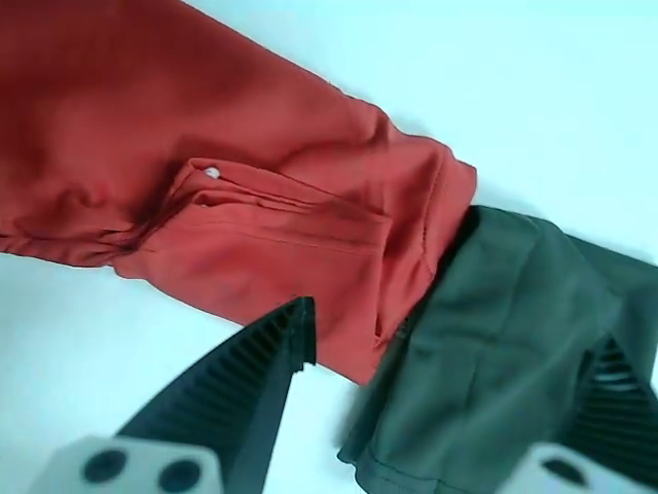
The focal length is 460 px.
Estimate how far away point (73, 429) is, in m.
0.227
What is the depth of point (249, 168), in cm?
22.1
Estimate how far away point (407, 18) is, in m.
0.244
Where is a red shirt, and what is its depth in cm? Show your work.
Pixel: (172, 154)
Edges: (166, 291), (256, 45)
Span in pixels = √((256 - 166)² + (291 - 45)²) = 262 px
Actual span ≈ 12.5 cm
Distance = focal length · actual span / span in pixels = 460 · 12.5 / 262 = 21.9 cm
